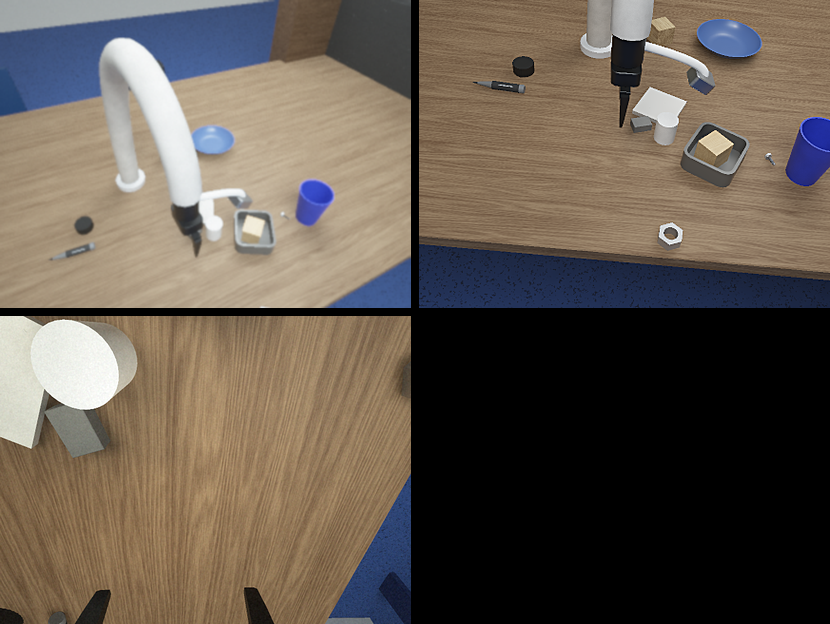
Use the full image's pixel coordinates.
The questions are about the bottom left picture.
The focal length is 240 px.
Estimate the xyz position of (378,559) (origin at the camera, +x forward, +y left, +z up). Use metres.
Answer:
(1.374, -0.971, -0.501)

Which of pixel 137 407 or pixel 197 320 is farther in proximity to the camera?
pixel 137 407

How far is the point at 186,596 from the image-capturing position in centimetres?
31.4

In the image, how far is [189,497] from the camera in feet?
0.776

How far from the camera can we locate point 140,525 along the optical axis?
25.1cm

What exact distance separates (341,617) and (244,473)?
1960mm

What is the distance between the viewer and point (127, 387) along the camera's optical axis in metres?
0.183

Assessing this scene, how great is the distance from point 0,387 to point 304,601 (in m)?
0.400

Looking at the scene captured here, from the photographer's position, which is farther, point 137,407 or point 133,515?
point 133,515

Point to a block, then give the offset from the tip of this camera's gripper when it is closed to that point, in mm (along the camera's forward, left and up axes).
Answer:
(78, 429), offset (52, 79, 93)

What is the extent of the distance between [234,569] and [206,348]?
0.240 metres

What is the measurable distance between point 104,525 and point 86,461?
0.073 meters

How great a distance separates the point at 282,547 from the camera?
0.278 metres

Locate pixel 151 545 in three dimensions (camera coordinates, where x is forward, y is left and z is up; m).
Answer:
(0.266, 0.059, -0.082)

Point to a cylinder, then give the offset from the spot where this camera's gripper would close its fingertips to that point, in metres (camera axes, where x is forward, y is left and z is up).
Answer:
[83, 362], offset (-0.001, 0.049, 0.119)

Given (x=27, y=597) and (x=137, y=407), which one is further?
(x=27, y=597)

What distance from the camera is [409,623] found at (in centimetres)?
130.0

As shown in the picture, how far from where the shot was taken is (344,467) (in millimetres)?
228

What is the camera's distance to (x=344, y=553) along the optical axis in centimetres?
28.8
